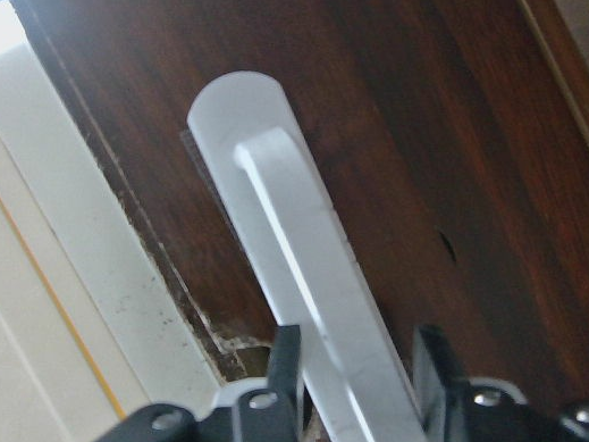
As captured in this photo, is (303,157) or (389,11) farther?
(389,11)

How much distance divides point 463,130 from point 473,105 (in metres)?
0.012

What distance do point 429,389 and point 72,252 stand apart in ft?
0.492

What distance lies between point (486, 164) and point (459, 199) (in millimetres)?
20

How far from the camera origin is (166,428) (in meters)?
0.102

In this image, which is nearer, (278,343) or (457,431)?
(457,431)

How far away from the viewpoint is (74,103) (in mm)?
211

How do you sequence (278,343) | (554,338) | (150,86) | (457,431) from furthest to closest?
(554,338)
(150,86)
(278,343)
(457,431)

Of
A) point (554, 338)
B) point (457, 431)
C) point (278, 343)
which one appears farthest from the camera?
point (554, 338)

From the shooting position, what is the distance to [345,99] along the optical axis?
22.2cm

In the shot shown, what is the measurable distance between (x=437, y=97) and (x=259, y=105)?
0.100 m

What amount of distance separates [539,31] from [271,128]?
148 mm

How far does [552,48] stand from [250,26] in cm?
13.3

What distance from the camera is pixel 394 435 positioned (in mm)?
148

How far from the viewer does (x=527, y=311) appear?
231 millimetres

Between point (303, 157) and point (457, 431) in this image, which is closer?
point (457, 431)

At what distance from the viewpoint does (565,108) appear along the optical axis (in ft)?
0.757

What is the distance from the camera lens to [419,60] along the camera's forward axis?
8.84 inches

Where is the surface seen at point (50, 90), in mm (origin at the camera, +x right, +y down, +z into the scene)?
(-97, -52, 216)

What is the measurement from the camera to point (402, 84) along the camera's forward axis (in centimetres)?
22.4

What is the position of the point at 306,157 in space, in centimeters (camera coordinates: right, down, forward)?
(0.4, -1.8, 15.3)

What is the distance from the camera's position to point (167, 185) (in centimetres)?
21.2

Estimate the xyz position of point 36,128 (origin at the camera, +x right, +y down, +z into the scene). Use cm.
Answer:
(-10.3, -3.7, 21.7)
